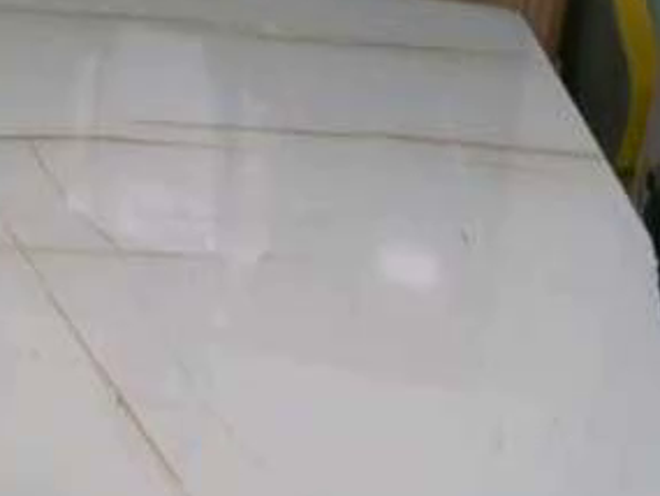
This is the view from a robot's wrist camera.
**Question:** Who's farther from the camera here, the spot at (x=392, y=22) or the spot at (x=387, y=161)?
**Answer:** The spot at (x=392, y=22).

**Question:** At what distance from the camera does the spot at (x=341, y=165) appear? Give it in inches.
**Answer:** 18.7 inches.

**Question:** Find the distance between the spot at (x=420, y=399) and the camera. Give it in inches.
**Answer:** 12.2 inches.

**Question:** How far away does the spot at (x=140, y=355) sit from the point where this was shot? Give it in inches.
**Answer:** 11.8 inches.

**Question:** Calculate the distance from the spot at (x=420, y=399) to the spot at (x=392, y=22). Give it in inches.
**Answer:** 20.1 inches.

